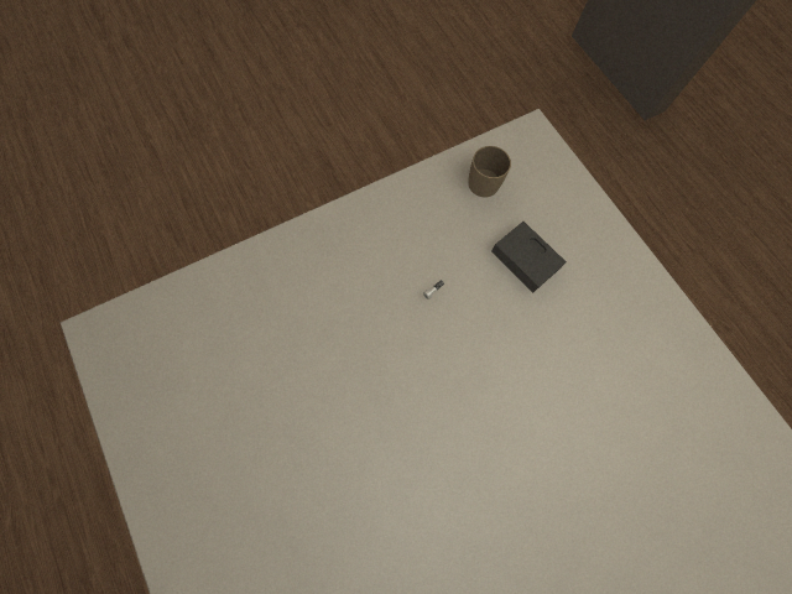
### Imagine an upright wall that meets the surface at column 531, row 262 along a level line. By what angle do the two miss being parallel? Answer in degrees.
about 90 deg

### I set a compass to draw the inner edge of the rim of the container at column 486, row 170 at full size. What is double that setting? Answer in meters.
about 0.048 m

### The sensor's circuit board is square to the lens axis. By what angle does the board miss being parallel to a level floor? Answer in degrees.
about 20 deg

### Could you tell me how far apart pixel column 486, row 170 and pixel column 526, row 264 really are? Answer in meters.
about 0.162 m

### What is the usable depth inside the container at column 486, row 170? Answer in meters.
about 0.047 m

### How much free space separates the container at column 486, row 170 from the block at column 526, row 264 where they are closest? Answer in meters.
about 0.060 m

